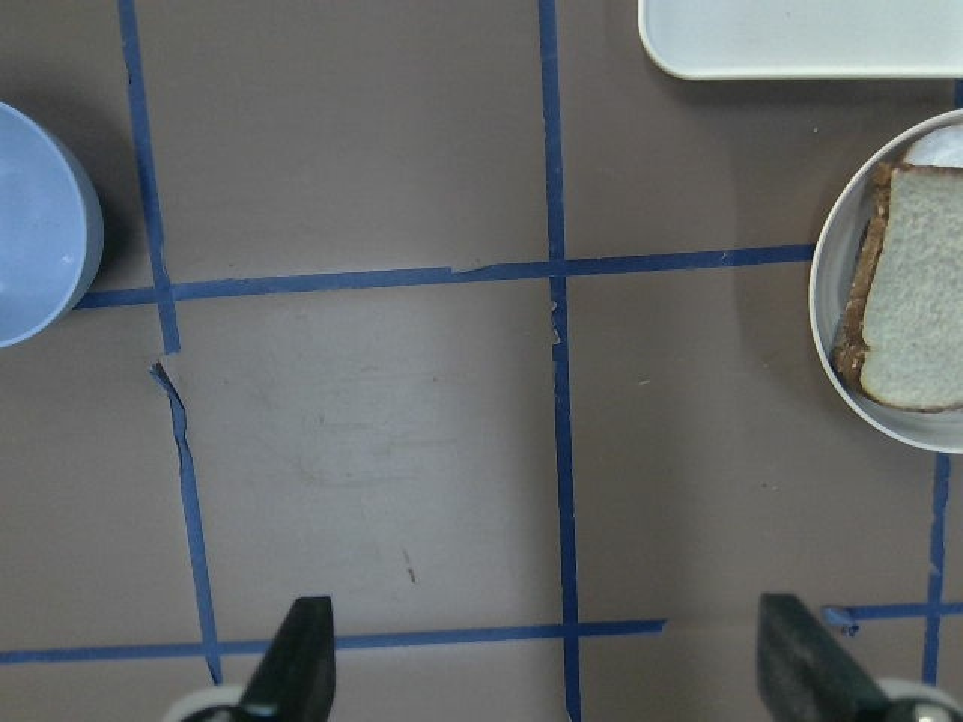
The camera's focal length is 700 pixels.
up/down in my cam frame to face the bread located at (897, 352)
For the fingers to point right at the bread located at (897, 352), the wrist-cam view says move up.
Side offset from my fingertips to the bread located at (897, 352)?
In the left-right direction, the bread located at (897, 352) is displaced from the claw by 22.1 centimeters to the right.
how far ahead of the gripper tips is the bread located at (897, 352) along its axis
Only counting the approach direction, the bread located at (897, 352) is forward of the fingertip plane by 24.6 centimeters.
